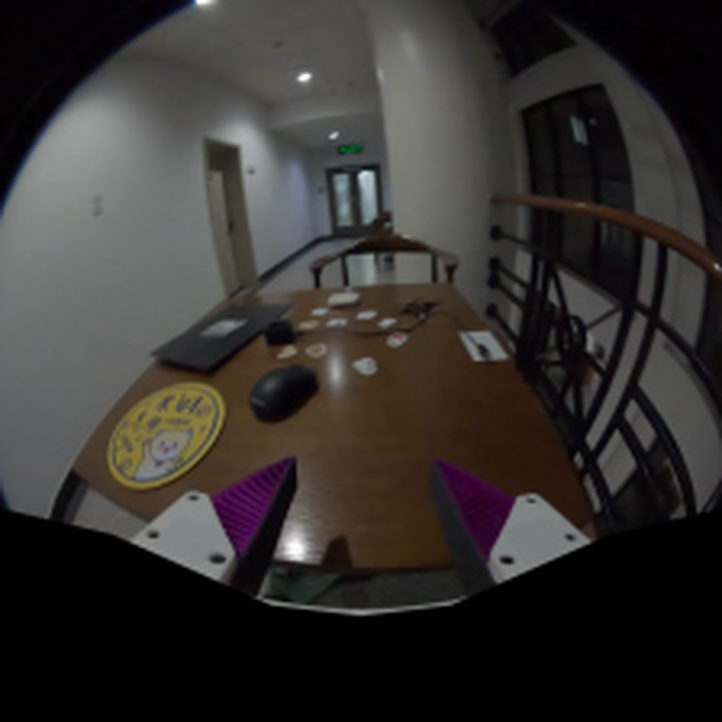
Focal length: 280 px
please estimate depth for the spot at pixel 568,475
Give it in meters. Format: JSON Answer: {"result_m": 0.21}
how much further back is the spot at pixel 346,214 compared to the spot at pixel 156,211
Give it in meters. Format: JSON Answer: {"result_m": 4.59}
What is the distance between the camera and the spot at pixel 427,536, in meters? Format: JSON Answer: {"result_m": 0.20}
Tell me the distance from the viewpoint to the spot at pixel 178,533. Give it in meters. Format: JSON Answer: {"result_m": 0.07}
the depth at the spot at pixel 359,278, in meters? Format: JSON Answer: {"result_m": 3.69}
